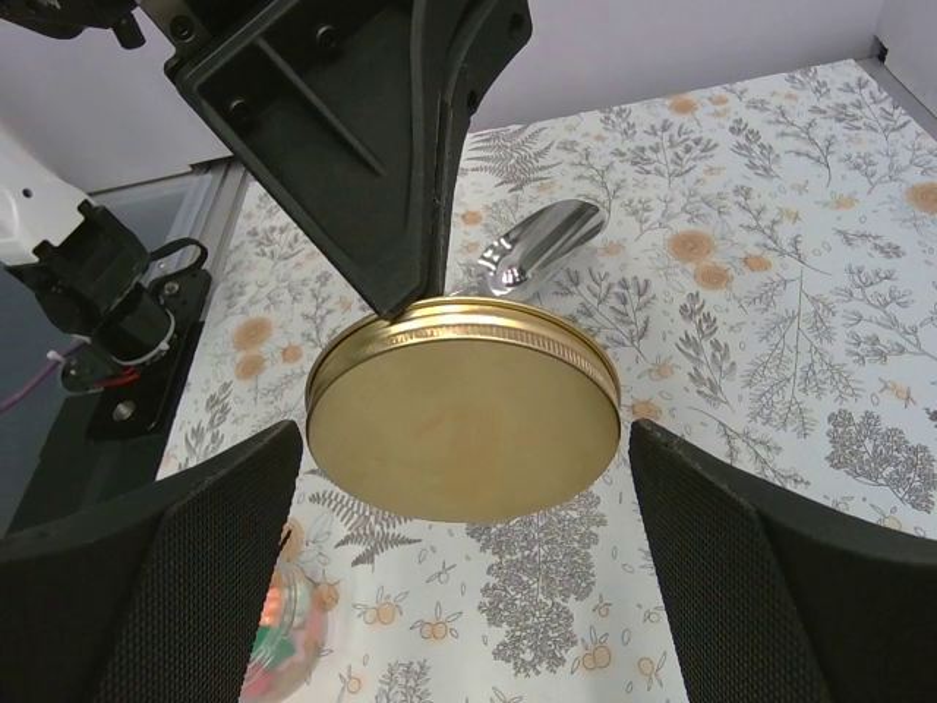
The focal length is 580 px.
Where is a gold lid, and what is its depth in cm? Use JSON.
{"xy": [470, 409], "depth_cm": 14.2}
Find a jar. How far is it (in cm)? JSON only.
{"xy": [290, 633], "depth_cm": 31.8}
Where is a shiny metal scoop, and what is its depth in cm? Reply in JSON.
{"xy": [519, 262], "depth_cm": 46.7}
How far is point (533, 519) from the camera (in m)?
0.378
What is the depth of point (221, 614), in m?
0.101
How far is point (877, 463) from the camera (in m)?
0.356
